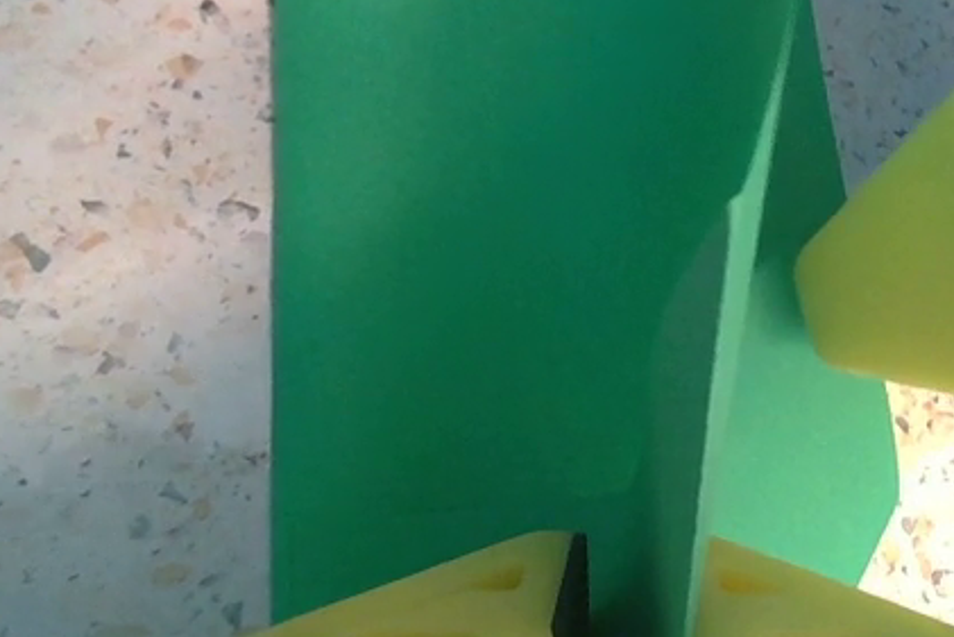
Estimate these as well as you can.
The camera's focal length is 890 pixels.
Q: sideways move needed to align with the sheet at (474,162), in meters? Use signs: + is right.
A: -0.021
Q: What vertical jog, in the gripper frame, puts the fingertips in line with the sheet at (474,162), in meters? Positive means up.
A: 0.029
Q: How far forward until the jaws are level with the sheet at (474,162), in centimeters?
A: 4.5
